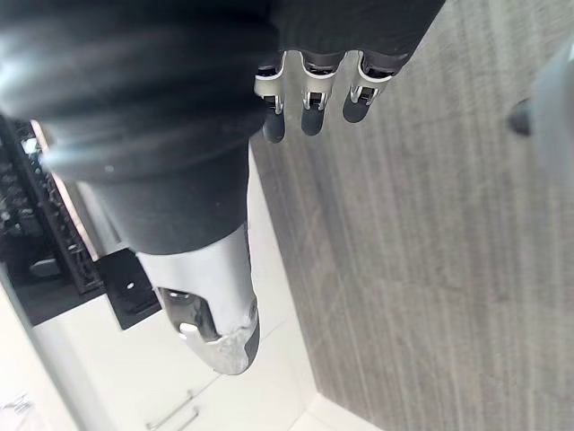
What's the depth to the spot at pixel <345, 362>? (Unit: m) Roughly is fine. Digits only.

1.01

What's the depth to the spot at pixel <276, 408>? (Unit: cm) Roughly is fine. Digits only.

103

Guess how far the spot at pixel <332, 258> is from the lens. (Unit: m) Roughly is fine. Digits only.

0.93

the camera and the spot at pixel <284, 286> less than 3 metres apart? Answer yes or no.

yes

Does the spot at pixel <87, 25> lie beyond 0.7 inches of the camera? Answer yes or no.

yes

